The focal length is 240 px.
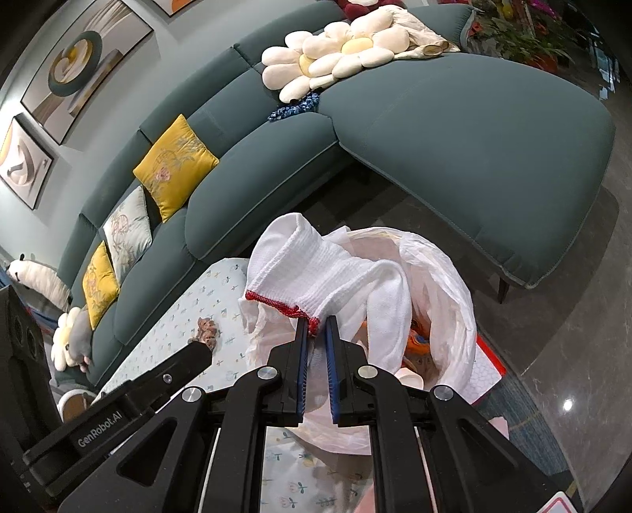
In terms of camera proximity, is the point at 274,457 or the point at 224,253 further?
the point at 224,253

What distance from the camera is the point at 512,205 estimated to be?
11.72 inches

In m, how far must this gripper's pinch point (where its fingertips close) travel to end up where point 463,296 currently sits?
0.15

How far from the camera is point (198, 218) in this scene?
2.782ft

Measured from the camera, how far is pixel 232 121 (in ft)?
3.42

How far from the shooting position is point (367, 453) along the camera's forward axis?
0.534ft

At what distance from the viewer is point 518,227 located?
0.941ft

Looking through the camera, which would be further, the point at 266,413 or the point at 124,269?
the point at 124,269

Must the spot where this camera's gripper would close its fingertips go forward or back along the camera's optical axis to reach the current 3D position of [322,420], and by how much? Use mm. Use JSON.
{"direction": "forward", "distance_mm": 80}

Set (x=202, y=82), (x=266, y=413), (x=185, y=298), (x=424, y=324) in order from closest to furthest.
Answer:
(x=266, y=413) < (x=424, y=324) < (x=185, y=298) < (x=202, y=82)

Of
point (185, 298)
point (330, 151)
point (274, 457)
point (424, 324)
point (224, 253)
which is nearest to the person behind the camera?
point (274, 457)

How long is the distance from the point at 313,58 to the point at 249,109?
42.8cm

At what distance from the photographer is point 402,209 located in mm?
888

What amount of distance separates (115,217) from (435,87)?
1.56 m

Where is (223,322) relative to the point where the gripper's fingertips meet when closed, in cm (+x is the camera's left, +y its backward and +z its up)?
(15.9, -25.5, -5.9)

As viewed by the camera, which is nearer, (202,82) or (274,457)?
(274,457)

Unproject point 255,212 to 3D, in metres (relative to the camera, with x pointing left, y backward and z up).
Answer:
(0.217, -0.825, 0.184)

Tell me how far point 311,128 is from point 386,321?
814mm

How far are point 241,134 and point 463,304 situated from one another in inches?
48.60

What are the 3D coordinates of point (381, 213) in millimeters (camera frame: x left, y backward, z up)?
(-251, -932, 206)

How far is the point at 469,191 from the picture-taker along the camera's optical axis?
14.05 inches

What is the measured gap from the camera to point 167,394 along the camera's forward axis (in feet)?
0.34

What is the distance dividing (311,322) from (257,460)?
7.3cm

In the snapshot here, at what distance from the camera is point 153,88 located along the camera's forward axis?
37.00 inches

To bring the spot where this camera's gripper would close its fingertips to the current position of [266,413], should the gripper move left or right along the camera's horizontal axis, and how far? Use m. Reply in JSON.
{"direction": "left", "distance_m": 0.017}

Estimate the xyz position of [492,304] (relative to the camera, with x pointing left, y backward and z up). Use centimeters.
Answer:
(-48.7, -55.2, -11.0)

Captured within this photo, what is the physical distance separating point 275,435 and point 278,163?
2.532ft
